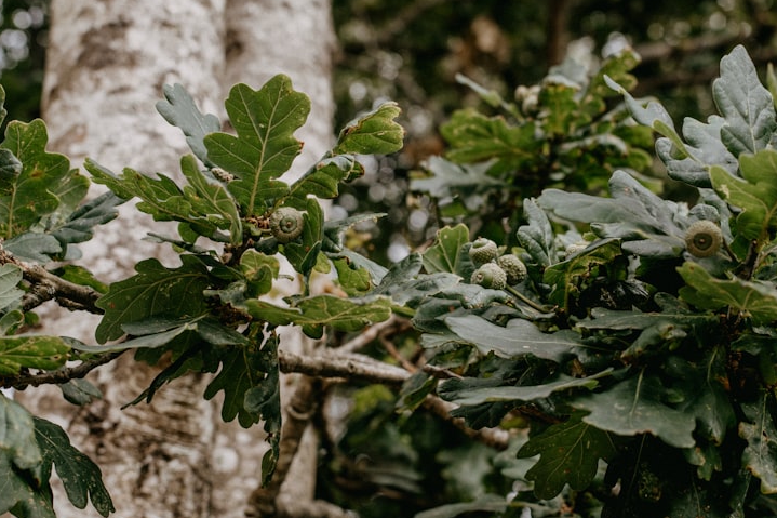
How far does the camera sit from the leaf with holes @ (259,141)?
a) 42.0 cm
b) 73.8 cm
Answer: b)
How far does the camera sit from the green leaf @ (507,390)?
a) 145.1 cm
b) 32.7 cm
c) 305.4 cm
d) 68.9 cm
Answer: d)
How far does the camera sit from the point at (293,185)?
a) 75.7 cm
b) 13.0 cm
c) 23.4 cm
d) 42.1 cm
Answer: a)
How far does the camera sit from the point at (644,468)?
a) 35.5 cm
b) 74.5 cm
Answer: b)
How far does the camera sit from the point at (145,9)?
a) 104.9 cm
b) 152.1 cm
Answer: a)
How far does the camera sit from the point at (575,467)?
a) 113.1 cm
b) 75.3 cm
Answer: b)
